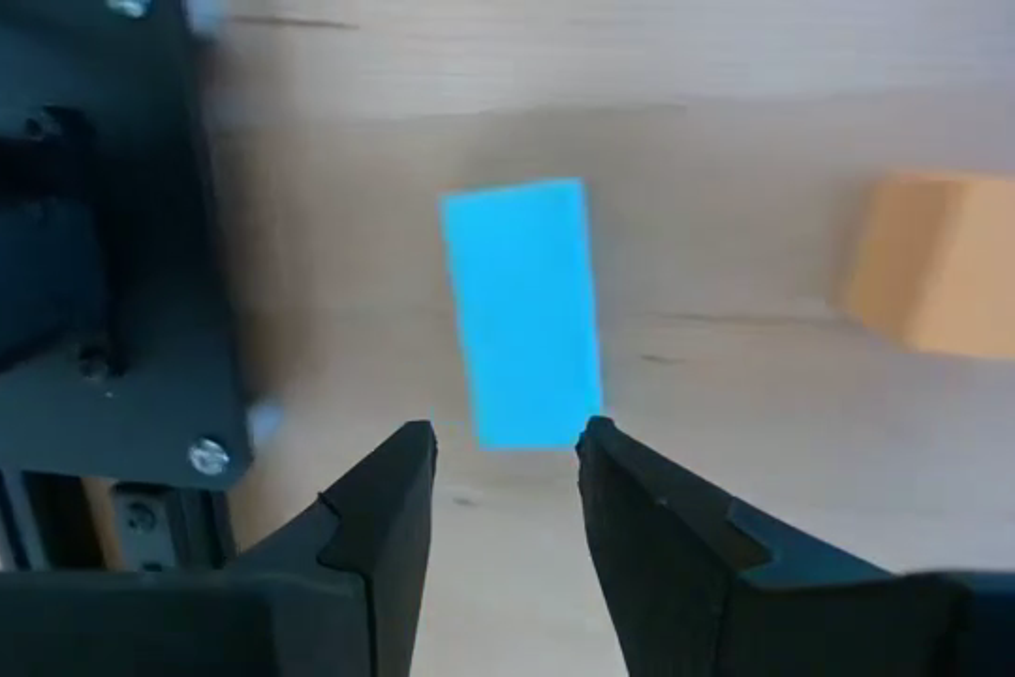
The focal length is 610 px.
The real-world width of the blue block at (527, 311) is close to 3.0 centimeters.
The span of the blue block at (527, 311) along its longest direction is 6.1 centimeters.
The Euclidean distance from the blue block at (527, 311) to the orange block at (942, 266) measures 7.7 centimeters.
